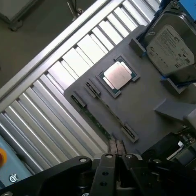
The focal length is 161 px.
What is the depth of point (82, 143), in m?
0.33
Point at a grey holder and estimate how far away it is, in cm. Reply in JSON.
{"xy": [142, 110], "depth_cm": 31.4}
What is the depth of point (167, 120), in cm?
31.5
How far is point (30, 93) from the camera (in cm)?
32.7
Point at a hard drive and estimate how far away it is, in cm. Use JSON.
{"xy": [175, 45], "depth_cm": 20.6}
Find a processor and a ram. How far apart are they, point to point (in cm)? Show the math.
Processor: pixel (116, 76), depth ≈ 29.9 cm
Ram: pixel (97, 122), depth ≈ 31.2 cm
Difference in the image plane ≈ 9.5 cm
Depth difference = 31.2 − 29.9 = 1.3 cm
Straight-line distance = √(difference in the image plane² + depth difference²) = √(9.5² + 1.3²) = 9.6 cm
